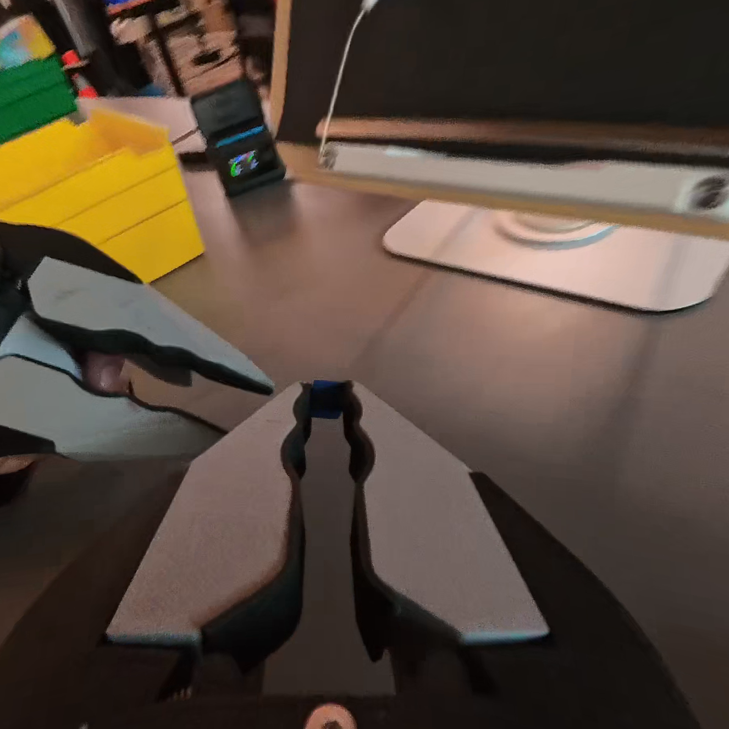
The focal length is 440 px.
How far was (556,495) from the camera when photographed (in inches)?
7.90

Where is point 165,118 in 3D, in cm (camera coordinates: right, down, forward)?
(-36.3, -42.7, 84.0)

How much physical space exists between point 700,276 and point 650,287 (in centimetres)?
2.8

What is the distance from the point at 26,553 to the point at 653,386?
13.50 inches

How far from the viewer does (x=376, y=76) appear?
27.9 cm

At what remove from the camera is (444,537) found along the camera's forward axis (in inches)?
3.04

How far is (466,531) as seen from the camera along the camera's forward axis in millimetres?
79

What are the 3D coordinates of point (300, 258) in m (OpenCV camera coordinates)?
(-0.059, -0.087, 0.400)

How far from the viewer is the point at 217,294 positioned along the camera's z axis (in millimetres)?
379

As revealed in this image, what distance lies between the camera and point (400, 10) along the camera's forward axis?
26.6 cm

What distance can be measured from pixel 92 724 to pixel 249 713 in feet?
0.065

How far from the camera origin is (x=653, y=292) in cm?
28.6

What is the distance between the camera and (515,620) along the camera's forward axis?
0.206 feet

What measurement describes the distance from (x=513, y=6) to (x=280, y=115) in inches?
6.08

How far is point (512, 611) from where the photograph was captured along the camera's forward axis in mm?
64

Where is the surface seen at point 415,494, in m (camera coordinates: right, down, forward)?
(0.010, 0.027, 0.087)

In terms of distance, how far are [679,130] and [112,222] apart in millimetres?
371
